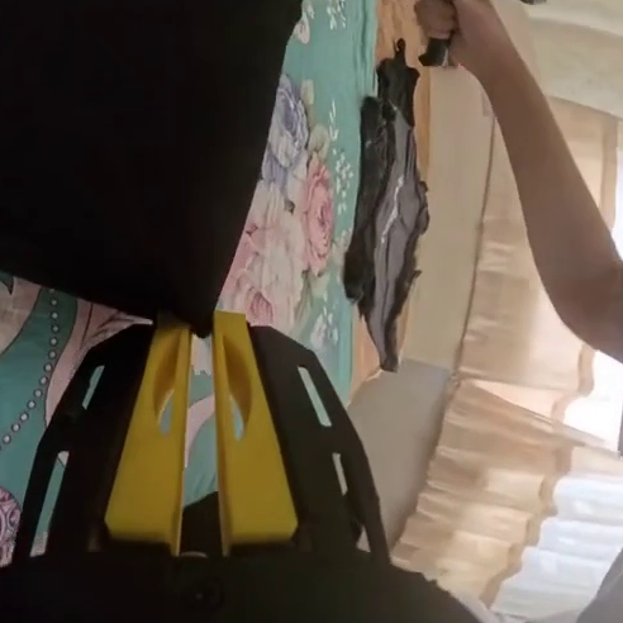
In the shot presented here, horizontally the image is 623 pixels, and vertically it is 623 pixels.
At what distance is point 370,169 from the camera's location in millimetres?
629

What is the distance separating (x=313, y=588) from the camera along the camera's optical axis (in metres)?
0.05

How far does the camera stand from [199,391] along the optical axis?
25.8 centimetres

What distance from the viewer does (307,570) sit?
5.1 centimetres

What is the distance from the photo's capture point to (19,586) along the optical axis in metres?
0.03

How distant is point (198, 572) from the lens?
1.81 inches

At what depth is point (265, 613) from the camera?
43 mm

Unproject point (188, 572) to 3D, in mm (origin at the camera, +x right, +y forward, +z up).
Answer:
(-17, 45, -42)

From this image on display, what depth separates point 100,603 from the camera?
36 millimetres

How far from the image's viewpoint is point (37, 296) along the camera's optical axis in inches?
5.22
